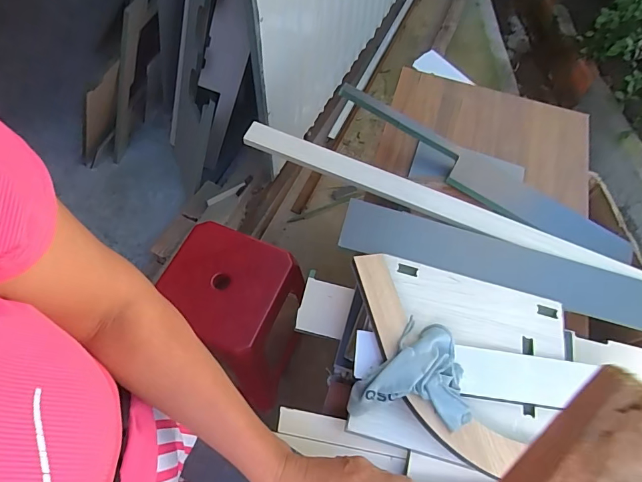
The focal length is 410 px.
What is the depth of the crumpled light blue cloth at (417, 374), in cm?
55.1
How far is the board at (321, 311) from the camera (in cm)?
69.0
